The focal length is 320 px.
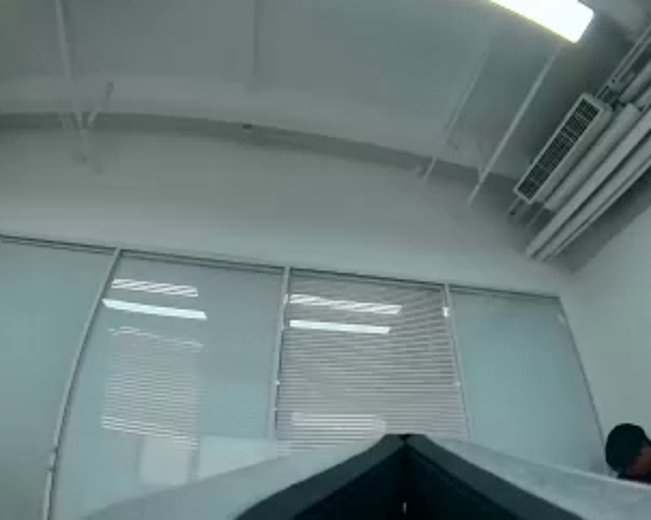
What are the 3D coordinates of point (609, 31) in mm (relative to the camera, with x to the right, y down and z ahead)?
(1934, -1781, 1520)

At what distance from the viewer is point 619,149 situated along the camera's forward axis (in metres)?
1.621

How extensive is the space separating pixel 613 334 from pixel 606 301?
0.952 feet

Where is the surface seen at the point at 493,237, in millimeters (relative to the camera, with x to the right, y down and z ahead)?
(1454, -218, 2581)

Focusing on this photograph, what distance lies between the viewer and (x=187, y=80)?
238.5 cm

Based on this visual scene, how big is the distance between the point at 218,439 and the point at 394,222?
1902 mm

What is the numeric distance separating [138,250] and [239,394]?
3.750ft

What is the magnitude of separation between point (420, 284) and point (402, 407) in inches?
34.33

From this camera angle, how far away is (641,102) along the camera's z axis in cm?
138.2

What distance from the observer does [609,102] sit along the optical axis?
5.244 ft

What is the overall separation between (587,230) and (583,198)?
657 mm

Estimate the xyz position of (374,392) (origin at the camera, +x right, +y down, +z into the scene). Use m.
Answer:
(0.253, 0.738, 1.709)

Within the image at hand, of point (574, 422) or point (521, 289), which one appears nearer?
point (574, 422)

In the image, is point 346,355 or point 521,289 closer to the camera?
point 346,355

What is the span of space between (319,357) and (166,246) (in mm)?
1237

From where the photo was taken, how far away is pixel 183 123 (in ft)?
9.171

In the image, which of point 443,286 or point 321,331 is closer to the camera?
point 321,331

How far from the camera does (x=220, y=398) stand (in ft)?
5.299

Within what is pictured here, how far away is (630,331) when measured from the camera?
1663 millimetres

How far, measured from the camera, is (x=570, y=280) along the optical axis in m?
2.391

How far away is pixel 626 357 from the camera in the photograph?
163.9 centimetres
